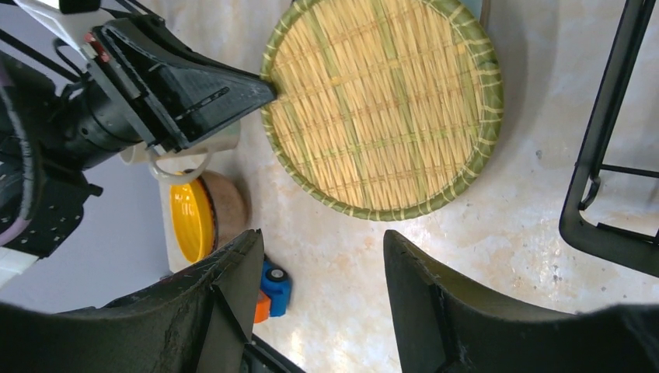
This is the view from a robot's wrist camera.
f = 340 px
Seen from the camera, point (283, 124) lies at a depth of 27.4 centimeters.
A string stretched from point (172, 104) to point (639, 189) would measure 31.1 centimeters.
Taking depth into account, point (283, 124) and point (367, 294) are 19.2 centimeters apart.
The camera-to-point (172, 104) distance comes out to 25.9 centimeters.
